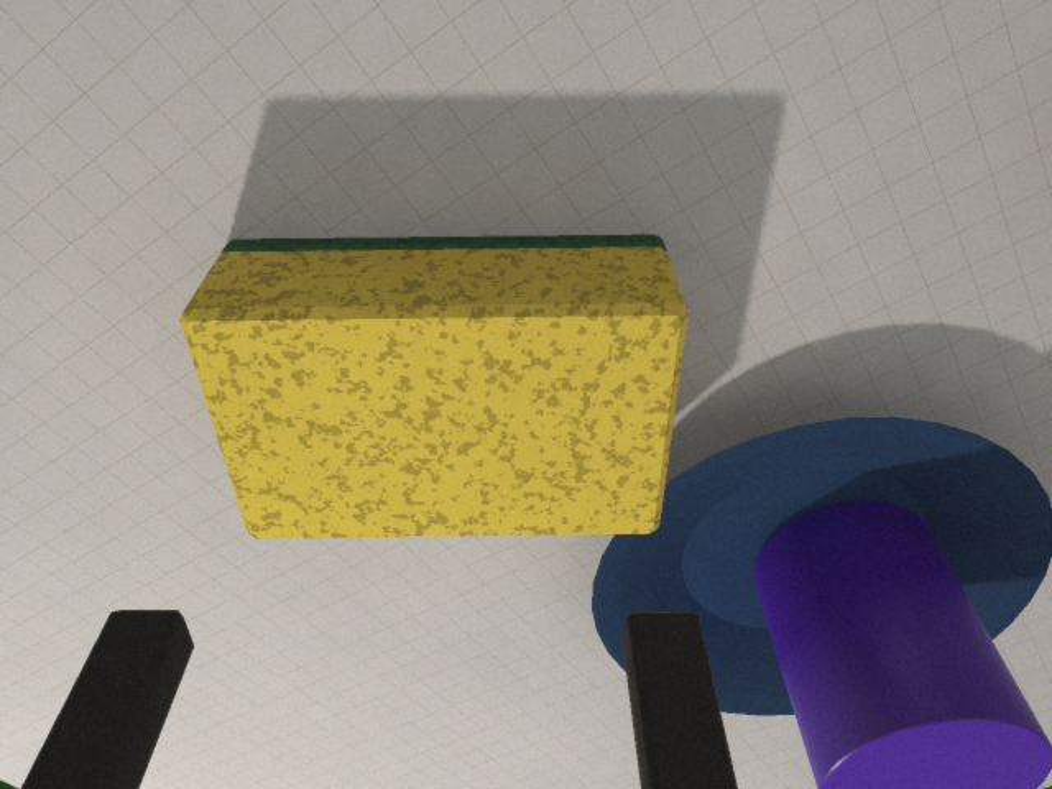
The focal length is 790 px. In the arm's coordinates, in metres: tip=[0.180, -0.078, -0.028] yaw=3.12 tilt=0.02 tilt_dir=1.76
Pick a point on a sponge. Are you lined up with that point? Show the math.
Sponge: pixel (441, 383)
Going straight down, the gripper lands at: (435, 416)
Error right in the image: about 0.002 m
Error up in the image: about 0.010 m
Image right, in the arm's axes = (cos(yaw), sin(yaw)) = (cos(3.12), sin(3.12)) = (-1.000, 0.022)
Image up, in the arm's axes = (-sin(yaw), cos(yaw)) = (-0.022, -1.000)
Move = error right * image right + error up * image up = 0.002 * (-1.000, 0.022) + 0.010 * (-0.022, -1.000) = (-0.002, -0.010) m
Goal = tip + move = (0.180, -0.078) + (-0.002, -0.010) = (0.178, -0.088) m
Distance to move = sqrt((-0.002)^2 + (-0.010)^2) = 0.010 m
Lined up (within 0.02 m)? 0.010 < 0.02, so yes
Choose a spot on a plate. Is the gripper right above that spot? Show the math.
Plate: pixel (796, 480)
Going straight down, the gripper lands at: (435, 416)
Error right in the image: about 0.107 m
Error up in the image: about -0.050 m
Image right, in the arm's axes = (cos(yaw), sin(yaw)) = (cos(3.12), sin(3.12)) = (-1.000, 0.022)
Image up, in the arm's axes = (-sin(yaw), cos(yaw)) = (-0.022, -1.000)
Move = error right * image right + error up * image up = 0.107 * (-1.000, 0.022) + (-0.050) * (-0.022, -1.000) = (-0.106, 0.052) m
Goal = tip + move = (0.180, -0.078) + (-0.106, 0.052) = (0.074, -0.026) m
Distance to move = sqrt((-0.106)^2 + 0.052^2) = 0.118 m
Lined up (within 0.02 m)? 0.118 >= 0.02, so no
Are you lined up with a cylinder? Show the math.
Cylinder: pixel (891, 658)
Going straight down, the gripper lands at: (435, 416)
Error right in the image: about 0.118 m
Error up in the image: about -0.058 m
Image right, in the arm's axes = (cos(yaw), sin(yaw)) = (cos(3.12), sin(3.12)) = (-1.000, 0.022)
Image up, in the arm's axes = (-sin(yaw), cos(yaw)) = (-0.022, -1.000)
Move = error right * image right + error up * image up = 0.118 * (-1.000, 0.022) + (-0.058) * (-0.022, -1.000) = (-0.117, 0.061) m
Goal = tip + move = (0.180, -0.078) + (-0.117, 0.061) = (0.063, -0.017) m
Distance to move = sqrt((-0.117)^2 + 0.061^2) = 0.132 m
Lined up (within 0.02 m)? 0.132 >= 0.02, so no
